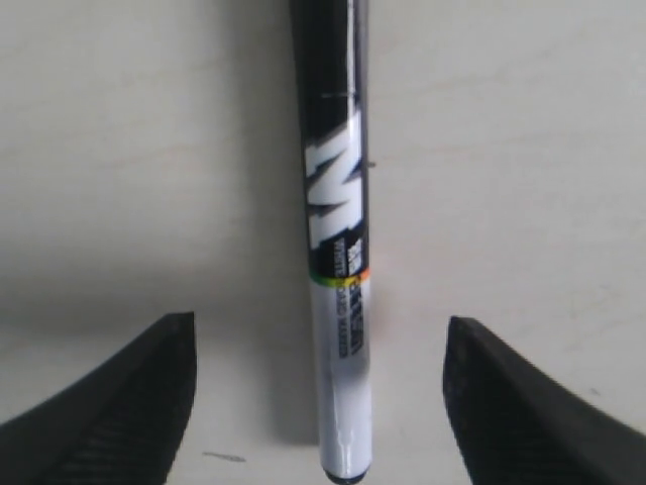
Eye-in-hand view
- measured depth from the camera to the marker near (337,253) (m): 0.10
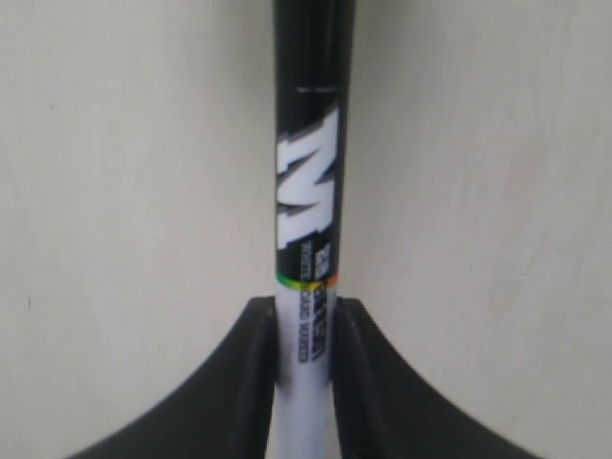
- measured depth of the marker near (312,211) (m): 0.09
